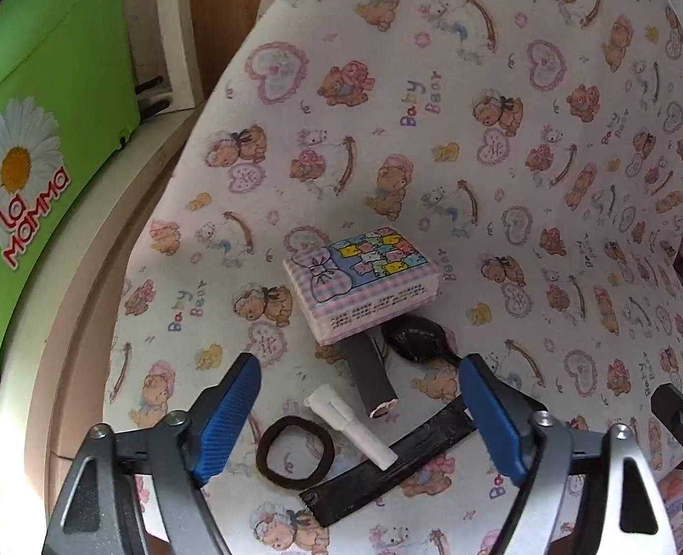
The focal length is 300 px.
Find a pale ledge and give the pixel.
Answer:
(82,282)

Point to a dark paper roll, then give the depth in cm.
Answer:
(371, 375), 14.0 cm

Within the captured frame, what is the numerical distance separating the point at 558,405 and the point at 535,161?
172mm

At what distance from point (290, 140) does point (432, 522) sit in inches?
9.03

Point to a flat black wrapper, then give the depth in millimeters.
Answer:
(394,471), 122 millimeters

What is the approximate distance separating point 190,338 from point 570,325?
26.2cm

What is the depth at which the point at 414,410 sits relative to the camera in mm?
146

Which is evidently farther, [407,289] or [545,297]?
[545,297]

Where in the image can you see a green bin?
[43, 145]

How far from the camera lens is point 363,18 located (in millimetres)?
115

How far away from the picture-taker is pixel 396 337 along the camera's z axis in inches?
6.59

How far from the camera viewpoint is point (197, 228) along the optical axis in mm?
201

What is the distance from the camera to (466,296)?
0.187 metres

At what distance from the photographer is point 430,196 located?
20.5cm

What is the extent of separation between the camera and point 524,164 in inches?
7.04

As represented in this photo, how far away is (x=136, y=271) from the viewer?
0.648 feet

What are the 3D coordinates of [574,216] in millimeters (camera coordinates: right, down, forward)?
(211, -55, 209)

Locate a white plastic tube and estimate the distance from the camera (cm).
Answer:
[351, 426], 13.2 cm

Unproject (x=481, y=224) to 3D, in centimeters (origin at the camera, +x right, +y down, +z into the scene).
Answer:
(11.0, -4.2, 21.5)

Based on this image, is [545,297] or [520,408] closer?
[520,408]

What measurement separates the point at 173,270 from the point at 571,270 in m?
0.320

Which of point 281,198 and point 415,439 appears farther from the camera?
point 281,198

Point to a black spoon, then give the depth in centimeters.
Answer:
(417,338), 16.6 centimeters
